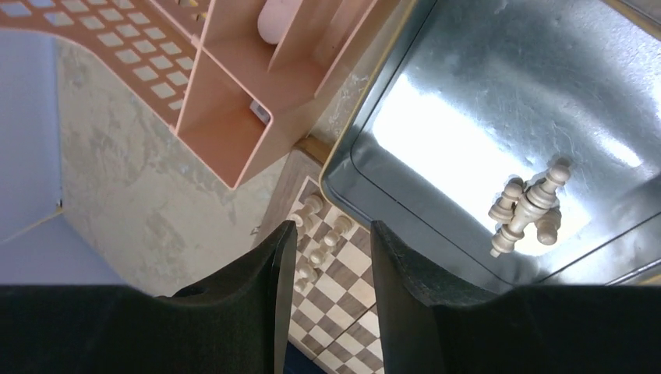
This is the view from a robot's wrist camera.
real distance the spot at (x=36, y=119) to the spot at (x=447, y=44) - 66.0 cm
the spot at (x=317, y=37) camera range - 23.5 cm
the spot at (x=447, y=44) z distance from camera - 21.2 cm
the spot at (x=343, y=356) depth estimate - 41.5 cm
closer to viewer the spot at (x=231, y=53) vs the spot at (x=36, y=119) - The spot at (x=231, y=53)
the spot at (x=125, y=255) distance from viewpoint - 70.3 cm
